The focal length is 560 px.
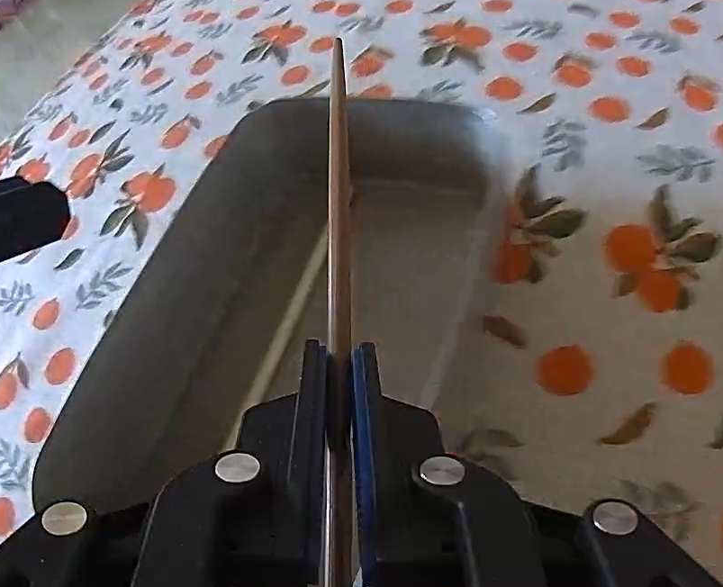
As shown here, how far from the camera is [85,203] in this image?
1.076 feet

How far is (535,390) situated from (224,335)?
13.4 cm

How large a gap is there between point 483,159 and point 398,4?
0.22m

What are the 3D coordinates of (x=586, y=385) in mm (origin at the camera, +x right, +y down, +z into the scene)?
(83, 36, 193)

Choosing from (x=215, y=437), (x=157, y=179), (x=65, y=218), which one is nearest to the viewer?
(x=65, y=218)

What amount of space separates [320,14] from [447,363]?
0.31 m

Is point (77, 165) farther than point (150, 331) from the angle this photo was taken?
Yes

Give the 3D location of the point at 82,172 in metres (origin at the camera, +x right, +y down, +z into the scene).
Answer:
(-0.197, -0.081, 0.350)

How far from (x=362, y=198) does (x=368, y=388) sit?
171 millimetres

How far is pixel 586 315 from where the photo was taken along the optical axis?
20.8 centimetres

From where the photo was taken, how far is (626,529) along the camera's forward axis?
0.07 meters

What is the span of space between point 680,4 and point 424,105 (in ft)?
0.80

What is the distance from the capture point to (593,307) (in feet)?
0.69

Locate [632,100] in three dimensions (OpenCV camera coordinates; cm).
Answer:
(14.9, -10.1, 26.3)

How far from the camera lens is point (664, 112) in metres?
0.25

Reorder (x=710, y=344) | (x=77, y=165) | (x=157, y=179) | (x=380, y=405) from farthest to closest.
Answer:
(x=77, y=165)
(x=157, y=179)
(x=710, y=344)
(x=380, y=405)

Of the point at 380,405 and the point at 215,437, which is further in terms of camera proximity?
the point at 215,437

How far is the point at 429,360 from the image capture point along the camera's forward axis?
0.703 ft

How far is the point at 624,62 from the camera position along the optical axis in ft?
0.92

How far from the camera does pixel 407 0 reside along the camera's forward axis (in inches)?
14.55

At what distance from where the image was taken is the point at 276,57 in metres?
0.37

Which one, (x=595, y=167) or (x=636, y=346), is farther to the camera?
(x=595, y=167)

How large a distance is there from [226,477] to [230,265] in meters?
0.18
